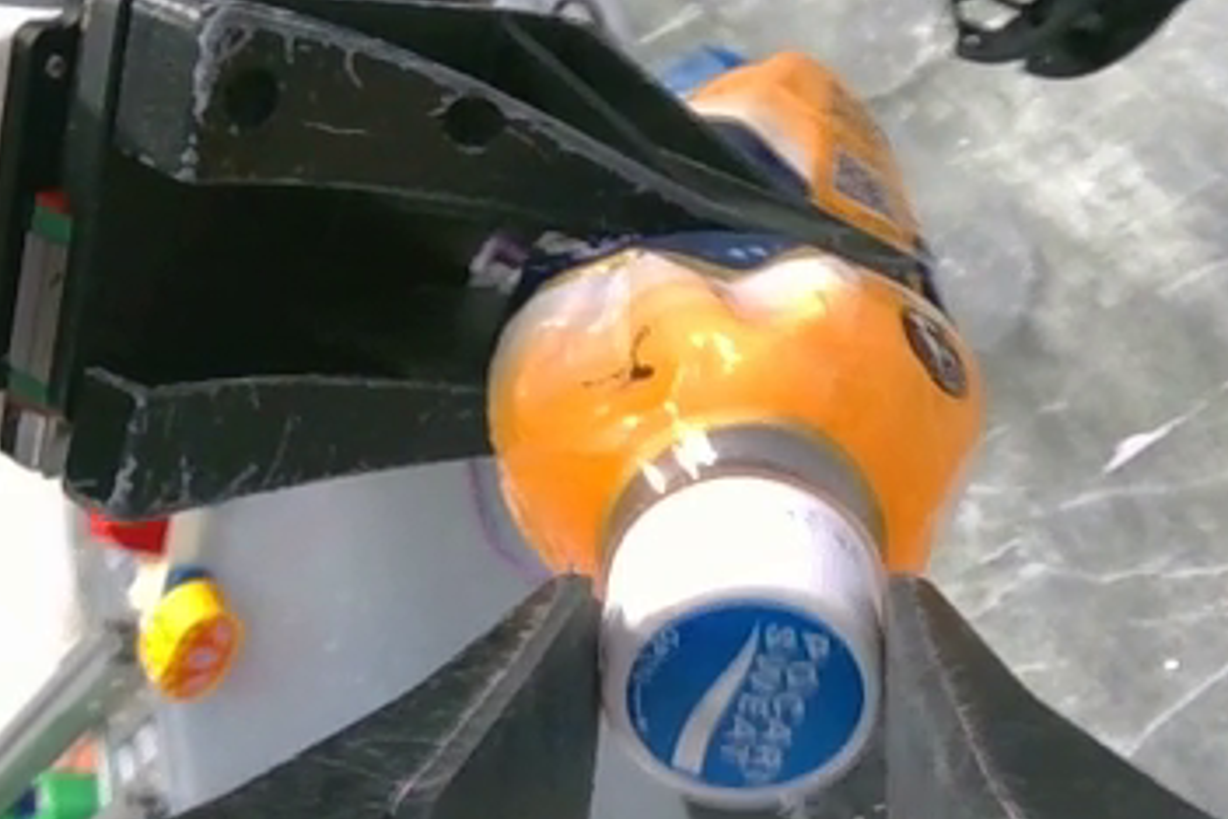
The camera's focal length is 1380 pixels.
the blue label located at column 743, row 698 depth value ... 14 centimetres
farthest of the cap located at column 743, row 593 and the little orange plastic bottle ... The little orange plastic bottle
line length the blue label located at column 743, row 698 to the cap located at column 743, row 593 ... 1 centimetre
